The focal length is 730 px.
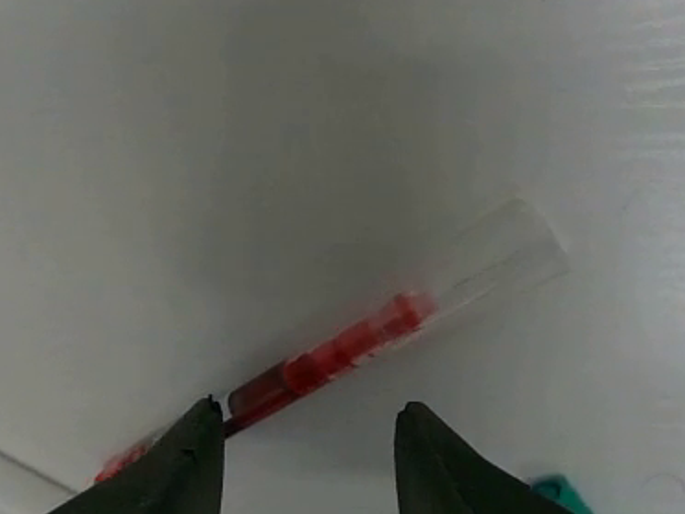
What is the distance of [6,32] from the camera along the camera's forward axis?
0.474 feet

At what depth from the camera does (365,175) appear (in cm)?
14.3

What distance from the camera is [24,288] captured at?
17.5 cm

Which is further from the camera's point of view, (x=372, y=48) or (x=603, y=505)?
(x=603, y=505)

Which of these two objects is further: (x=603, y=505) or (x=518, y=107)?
(x=603, y=505)

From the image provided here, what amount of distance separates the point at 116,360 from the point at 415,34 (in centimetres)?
10.8

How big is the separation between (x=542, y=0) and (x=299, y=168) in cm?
5.3

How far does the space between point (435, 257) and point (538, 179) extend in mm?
25

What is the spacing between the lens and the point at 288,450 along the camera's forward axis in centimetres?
18.2

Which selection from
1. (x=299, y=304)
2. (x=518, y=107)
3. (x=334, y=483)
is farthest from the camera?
(x=334, y=483)

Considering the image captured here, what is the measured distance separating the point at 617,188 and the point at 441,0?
0.152 feet

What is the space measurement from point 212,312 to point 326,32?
0.225ft

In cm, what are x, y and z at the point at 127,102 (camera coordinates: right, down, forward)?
(-4.3, -3.1, 14.6)

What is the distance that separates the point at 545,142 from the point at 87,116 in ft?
0.298

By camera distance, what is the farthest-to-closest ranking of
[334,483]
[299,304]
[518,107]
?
[334,483] → [299,304] → [518,107]

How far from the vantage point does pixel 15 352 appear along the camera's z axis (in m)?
0.186

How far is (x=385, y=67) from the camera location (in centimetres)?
13.3

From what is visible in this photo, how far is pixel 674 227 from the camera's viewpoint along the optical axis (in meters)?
0.135

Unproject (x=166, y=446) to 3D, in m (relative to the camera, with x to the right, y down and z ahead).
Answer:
(-0.028, 0.030, 0.111)

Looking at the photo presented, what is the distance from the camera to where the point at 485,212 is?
141 mm

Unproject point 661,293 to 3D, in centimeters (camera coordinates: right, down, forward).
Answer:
(6.2, 0.7, 14.2)

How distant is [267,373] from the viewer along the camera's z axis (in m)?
0.169
